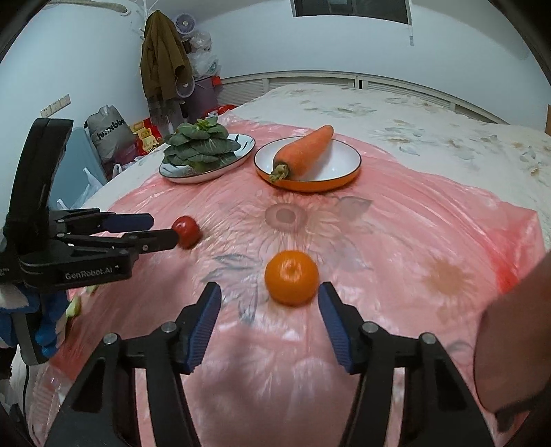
At what distance from the camera does pixel (303, 393) appear? Say it as you would aloud.
four inches
How far does pixel (237, 321) lie from the point of view of this shot? Say it as you would aloud.
six inches
I want to know how far pixel (351, 385) is from the camera. Say it as you would aloud.
four inches
